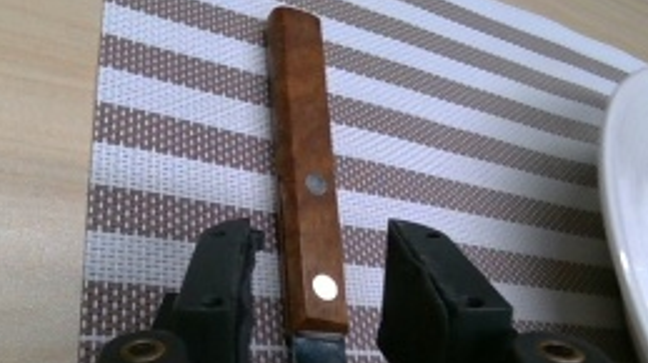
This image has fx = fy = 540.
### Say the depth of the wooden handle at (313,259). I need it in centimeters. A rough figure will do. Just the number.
12

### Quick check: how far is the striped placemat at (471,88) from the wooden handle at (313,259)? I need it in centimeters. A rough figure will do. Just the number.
12

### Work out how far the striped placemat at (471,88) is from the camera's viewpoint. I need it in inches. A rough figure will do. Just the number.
8

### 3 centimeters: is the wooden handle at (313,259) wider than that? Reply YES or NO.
NO

